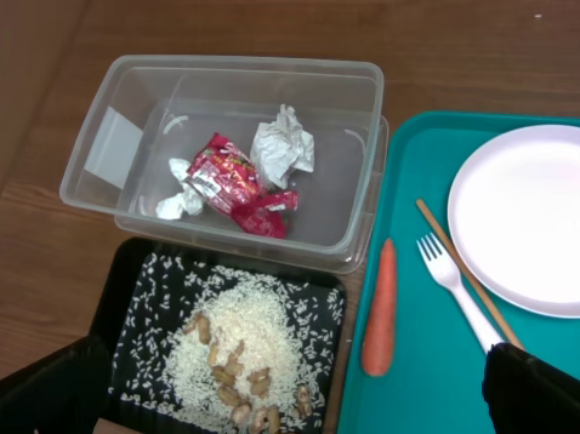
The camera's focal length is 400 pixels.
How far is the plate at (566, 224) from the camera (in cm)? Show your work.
Physical size ≈ 18.3 cm
Opposite edges: (563, 126), (563, 317)
Apparent size = 317 - 126 = 191 px
Distance = focal length * physical size / apparent size = 400 * 18.3 / 191 = 38.3 cm
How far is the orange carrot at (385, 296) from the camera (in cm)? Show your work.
Physical size ≈ 12.7 cm
Opposite edges: (374, 375), (393, 243)
Apparent size = sqrt((393 - 374)^2 + (375 - 243)^2) = 133 px
Distance = focal length * physical size / apparent size = 400 * 12.7 / 133 = 38.2 cm
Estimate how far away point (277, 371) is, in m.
0.396
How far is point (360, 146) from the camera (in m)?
0.449
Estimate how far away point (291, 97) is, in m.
0.444
